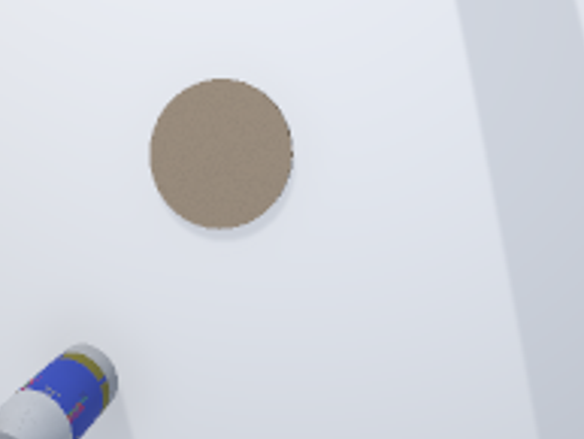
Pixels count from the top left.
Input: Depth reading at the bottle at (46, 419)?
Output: Approximately 33.6 centimetres.
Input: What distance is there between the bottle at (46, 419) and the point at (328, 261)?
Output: Approximately 18.4 centimetres.
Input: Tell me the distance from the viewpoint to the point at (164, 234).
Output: Approximately 39.8 centimetres.
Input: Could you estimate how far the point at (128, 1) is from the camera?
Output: Approximately 37.8 centimetres.
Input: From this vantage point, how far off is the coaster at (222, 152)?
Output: Approximately 38.0 centimetres.
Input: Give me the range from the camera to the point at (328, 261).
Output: Approximately 38.4 centimetres.
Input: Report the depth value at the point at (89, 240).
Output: Approximately 40.7 centimetres.
